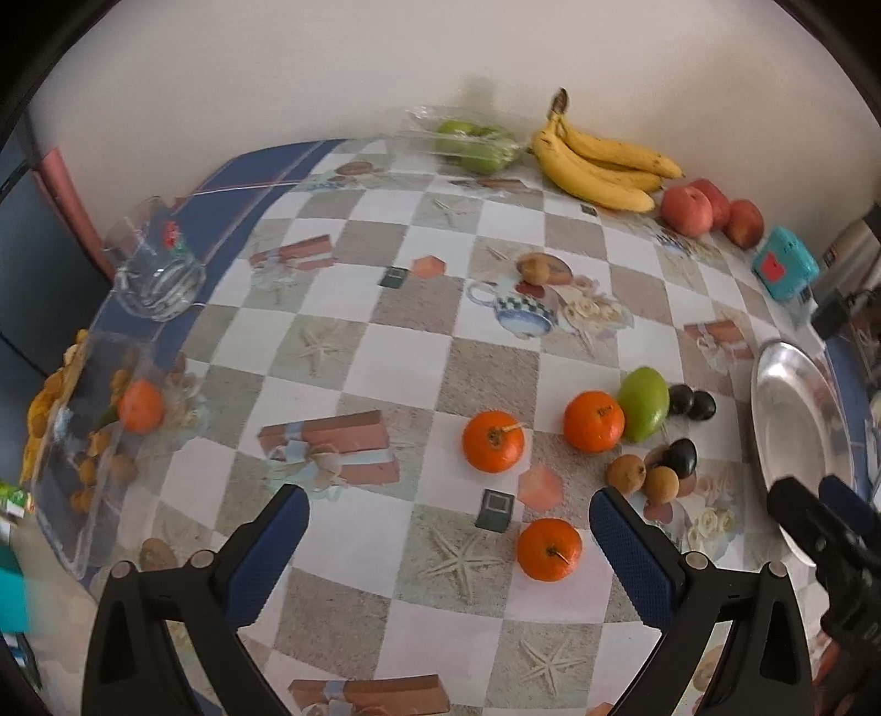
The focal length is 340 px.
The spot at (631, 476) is 2.1 cm above the table.
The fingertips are 7.3 cm off the table.
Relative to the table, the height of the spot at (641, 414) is 2.7 cm.
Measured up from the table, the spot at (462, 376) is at 0.0 cm.
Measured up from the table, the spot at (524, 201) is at 0.0 cm.
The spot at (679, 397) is 1.8 cm above the table.
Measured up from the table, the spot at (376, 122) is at 2.6 cm.
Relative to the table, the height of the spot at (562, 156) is 4.2 cm.
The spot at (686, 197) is 5.1 cm above the table.
